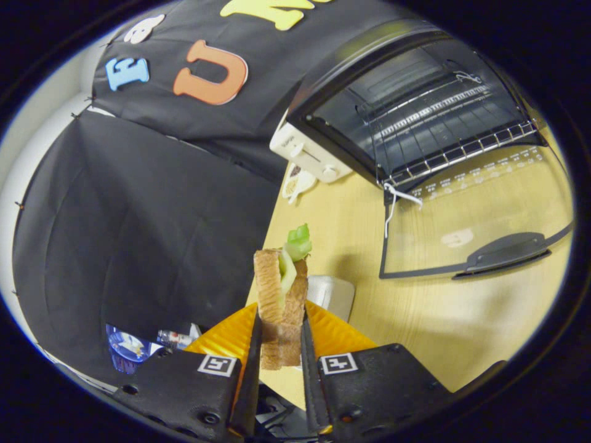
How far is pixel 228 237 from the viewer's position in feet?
2.606

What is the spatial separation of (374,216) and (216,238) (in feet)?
2.181

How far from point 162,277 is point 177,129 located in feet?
2.350

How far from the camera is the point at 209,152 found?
748 millimetres

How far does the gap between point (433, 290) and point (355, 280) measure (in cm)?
11.4

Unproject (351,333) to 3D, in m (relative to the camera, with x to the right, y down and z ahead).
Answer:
(0.032, 0.070, 0.089)

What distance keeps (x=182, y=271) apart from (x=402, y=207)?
805 millimetres

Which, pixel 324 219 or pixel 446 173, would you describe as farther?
pixel 324 219

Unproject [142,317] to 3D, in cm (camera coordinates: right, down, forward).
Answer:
(-68.0, 49.9, 58.1)

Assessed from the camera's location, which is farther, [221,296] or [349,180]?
[221,296]

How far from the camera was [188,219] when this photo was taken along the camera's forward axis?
2.338 ft

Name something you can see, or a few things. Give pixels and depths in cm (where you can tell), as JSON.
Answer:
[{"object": "wooden table", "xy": [454, 320]}, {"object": "toy sandwich", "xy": [281, 289]}, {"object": "white block", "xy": [334, 295], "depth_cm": 21.1}, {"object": "wire rack", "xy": [460, 151]}, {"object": "orange ribbed plate", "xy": [334, 335], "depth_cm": 8.9}, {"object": "toaster oven", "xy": [405, 117]}]

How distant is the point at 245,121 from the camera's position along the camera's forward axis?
1.978 ft

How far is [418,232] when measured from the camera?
0.671ft

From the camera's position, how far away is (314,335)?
90 mm

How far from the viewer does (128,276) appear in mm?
571

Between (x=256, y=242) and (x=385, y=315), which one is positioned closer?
(x=385, y=315)

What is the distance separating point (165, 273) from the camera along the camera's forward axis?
0.661 m
